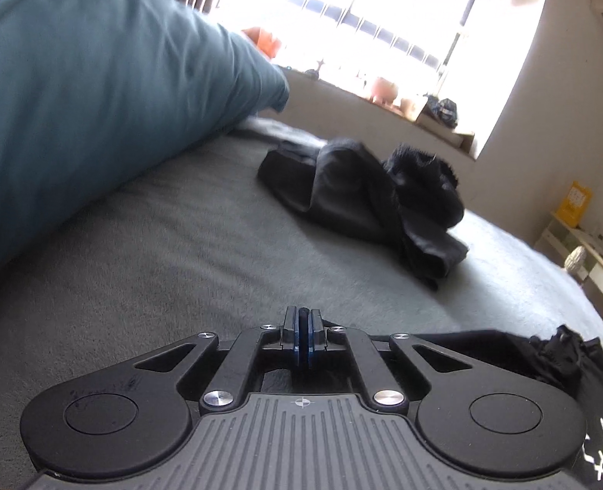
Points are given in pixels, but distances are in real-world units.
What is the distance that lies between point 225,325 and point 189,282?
37 mm

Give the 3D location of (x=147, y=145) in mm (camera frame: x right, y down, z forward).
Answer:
(-102, -67, 165)

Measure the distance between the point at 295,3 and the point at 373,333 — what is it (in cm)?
189.8

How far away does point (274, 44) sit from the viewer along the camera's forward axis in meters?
1.041

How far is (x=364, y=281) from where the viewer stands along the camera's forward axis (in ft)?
0.779

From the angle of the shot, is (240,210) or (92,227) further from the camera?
(240,210)

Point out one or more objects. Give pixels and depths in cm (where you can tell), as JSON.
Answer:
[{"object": "black garment", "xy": [533, 352]}, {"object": "bright window", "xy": [380, 40]}, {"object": "grey bedspread", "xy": [187, 256], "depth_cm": 18.1}]

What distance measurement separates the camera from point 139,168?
17.7cm

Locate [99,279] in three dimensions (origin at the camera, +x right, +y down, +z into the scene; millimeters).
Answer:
(-116, 19, 135)

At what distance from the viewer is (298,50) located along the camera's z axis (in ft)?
4.846

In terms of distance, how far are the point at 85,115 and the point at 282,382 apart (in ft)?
0.541

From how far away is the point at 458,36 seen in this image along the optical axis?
136.4 cm

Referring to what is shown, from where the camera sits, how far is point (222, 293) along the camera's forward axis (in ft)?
0.552

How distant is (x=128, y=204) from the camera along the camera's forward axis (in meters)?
0.196

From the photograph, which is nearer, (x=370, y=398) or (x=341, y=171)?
(x=370, y=398)

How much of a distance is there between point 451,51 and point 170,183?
6.801 ft

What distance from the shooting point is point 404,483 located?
0.118ft

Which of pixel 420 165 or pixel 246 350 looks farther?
pixel 420 165
